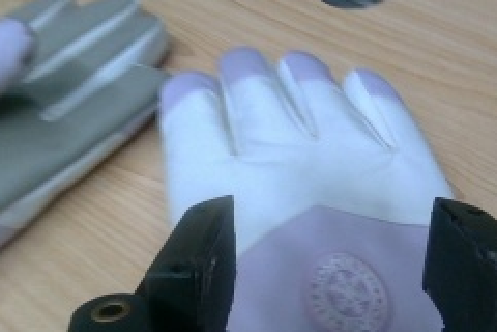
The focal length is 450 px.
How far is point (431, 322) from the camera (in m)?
0.138
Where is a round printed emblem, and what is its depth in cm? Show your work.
Pixel: (346, 299)
Opposite edges: (307, 298), (386, 298)
Apparent size = 386 − 307 = 79 px
Actual size ≈ 2.5 cm
Depth = focal length × actual size ÷ apparent size = 450 × 2.5 ÷ 79 = 14.2 cm
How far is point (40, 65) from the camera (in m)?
0.221
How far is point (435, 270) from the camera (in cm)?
9.6
